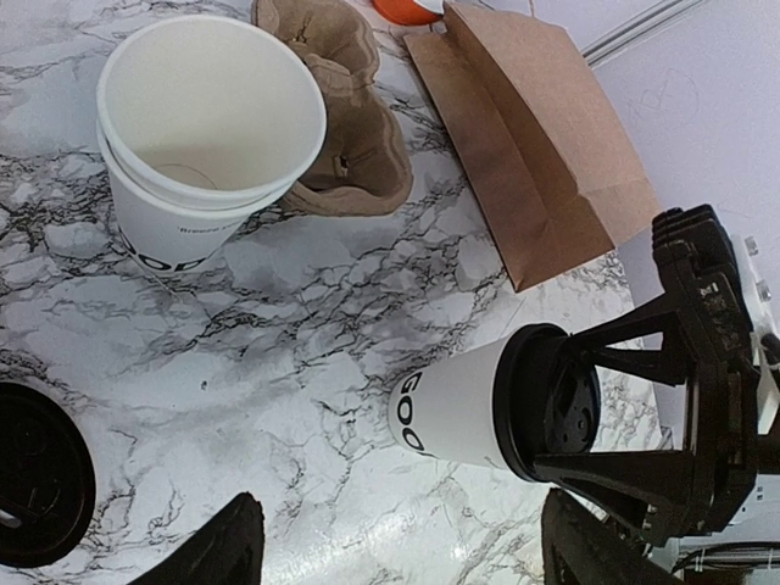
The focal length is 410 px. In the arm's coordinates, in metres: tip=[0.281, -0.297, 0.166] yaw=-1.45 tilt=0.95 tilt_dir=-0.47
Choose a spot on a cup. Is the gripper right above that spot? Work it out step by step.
Cup: at (212, 110)
Where the gripper would land: (234, 463)
Offset right in the picture ≈ -0.052 m
Offset up in the picture ≈ 0.167 m
Picture right, in the arm's axes = (cos(yaw), sin(yaw)) = (cos(-1.45), sin(-1.45)) = (0.121, -0.993)
Picture up, in the arm's axes = (-sin(yaw), cos(yaw)) = (0.993, 0.121)
Move = offset right × picture right + offset up × picture up = -0.052 × (0.121, -0.993) + 0.167 × (0.993, 0.121) = (0.160, 0.072) m
New position = tip + move = (0.281, -0.297) + (0.160, 0.072) = (0.441, -0.225) m
Length of the move = √(0.160² + 0.072²) = 0.175 m
Lined up (within 0.02 m)? 0.175 ≥ 0.02, so no
